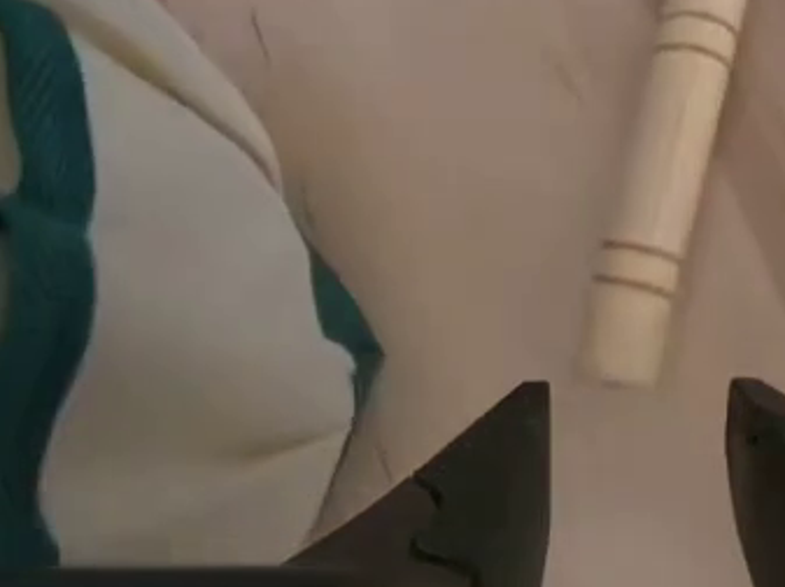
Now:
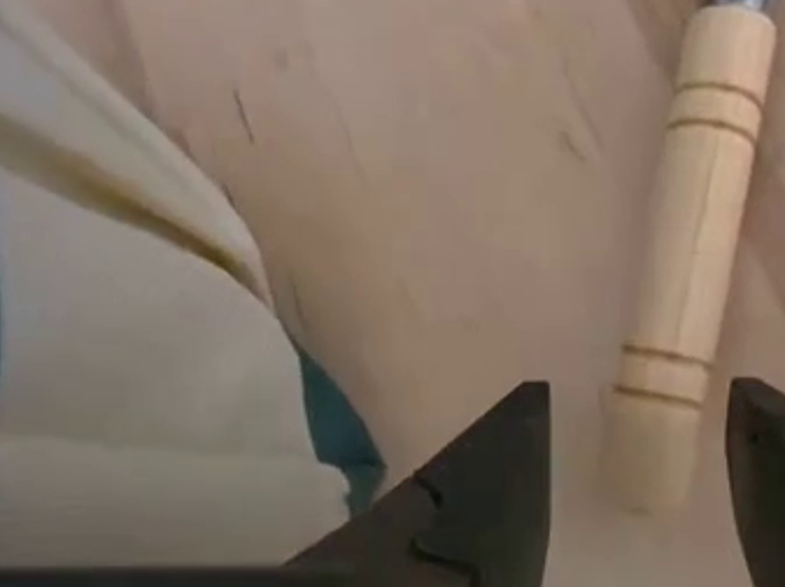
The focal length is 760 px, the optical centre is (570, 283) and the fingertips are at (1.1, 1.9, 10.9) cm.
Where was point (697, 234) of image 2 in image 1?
[675, 144]
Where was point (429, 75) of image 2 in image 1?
out of view
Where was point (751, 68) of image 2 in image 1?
[731, 3]
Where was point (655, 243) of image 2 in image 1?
[638, 152]
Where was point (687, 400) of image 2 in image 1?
[659, 288]
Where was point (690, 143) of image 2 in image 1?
[675, 64]
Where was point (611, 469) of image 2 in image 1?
[590, 347]
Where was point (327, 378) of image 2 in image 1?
[331, 271]
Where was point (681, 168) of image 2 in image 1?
[665, 87]
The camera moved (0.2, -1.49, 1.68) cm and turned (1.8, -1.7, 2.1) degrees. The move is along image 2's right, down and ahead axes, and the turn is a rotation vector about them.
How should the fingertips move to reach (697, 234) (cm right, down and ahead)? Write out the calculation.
Same point in image 1: (675, 144)
Lens distortion: small
Without the rotation = (675, 144) rotated by (-1.8, 1.7, -2.1) degrees = (693, 164)
Disparity in y = 164 - 234 = -70 px
Pixels from centre = 164 - 283 = -119 px
Depth = (focal length × move down - pixels from centre × move ahead) / disparity = (760 × (-1.49) - (-119) × 1.68) / (-70) = (-1132.4 - (-199.92)) / (-70) = -932.48 / (-70) = 13.3 cm
Right of the camera = (x - centre x) × depth / focal length = (697 - 570) × 13.3 / 760 = 2.2 cm
Down from the camera = (y - centre y) × depth / focal length = (234 - 283) × 13.3 / 760 = -0.9 cm
Offset = (right, down, depth) - fingertips = (2.2, -0.9, 13.3) - (1.1, 1.9, 10.9) = (1.1, -2.8, 2.4) cm
Between the fingers? no
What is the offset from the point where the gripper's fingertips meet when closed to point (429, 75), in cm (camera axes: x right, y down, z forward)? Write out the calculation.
Same point in image 1: out of view, so can't triangulate
Depth ≈ 16.5 cm
Right of the camera = (x - centre x) × depth / focal length = (429 - 570) × 16.5 / 760 = -3.1 cm
Down from the camera = (y - centre y) × depth / focal length = (75 - 283) × 16.5 / 760 = -4.5 cm
Offset = (right, down, depth) - fingertips = (-3.1, -4.5, 16.5) - (1.1, 1.9, 10.9) = (-4.2, -6.4, 5.6) cm
Between the fingers? no
